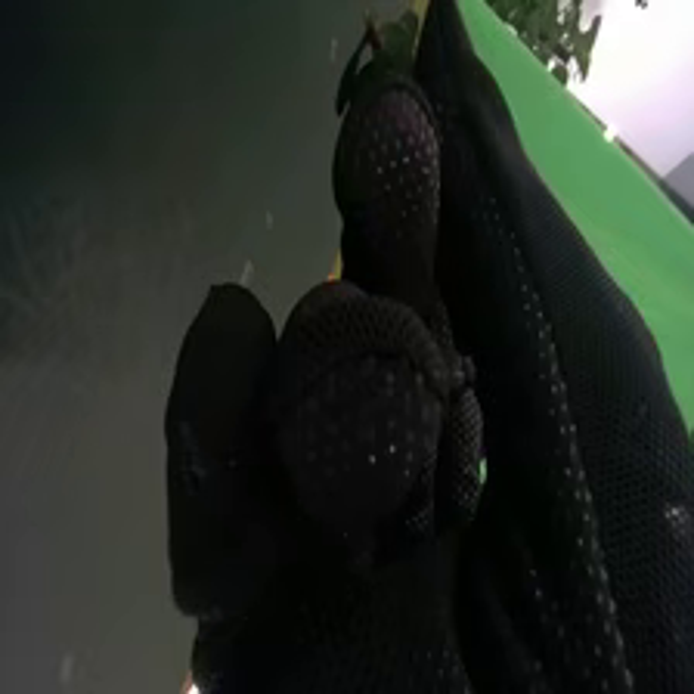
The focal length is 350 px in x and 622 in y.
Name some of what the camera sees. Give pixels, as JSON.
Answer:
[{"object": "small green sprig", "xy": [367, 57]}]

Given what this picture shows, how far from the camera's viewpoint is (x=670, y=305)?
3.084 ft

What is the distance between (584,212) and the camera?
0.974m
